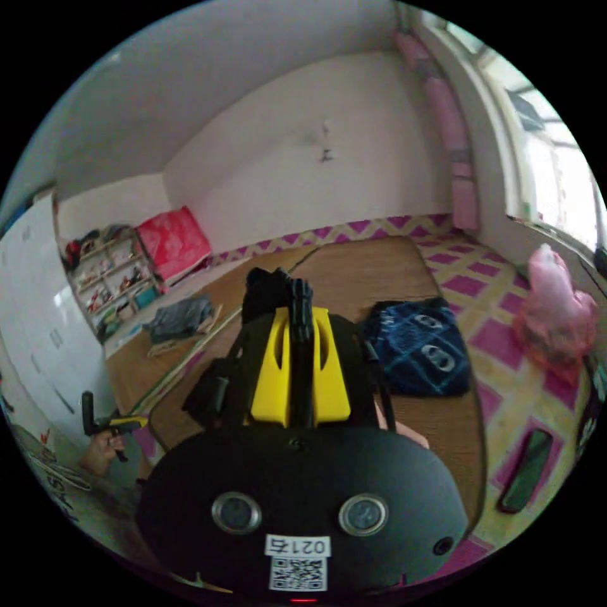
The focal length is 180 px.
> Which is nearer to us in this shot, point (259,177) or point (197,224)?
point (259,177)
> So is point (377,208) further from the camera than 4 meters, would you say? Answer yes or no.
no
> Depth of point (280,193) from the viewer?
2.25 meters
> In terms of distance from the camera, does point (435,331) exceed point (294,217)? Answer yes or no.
no
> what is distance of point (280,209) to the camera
2.40 meters
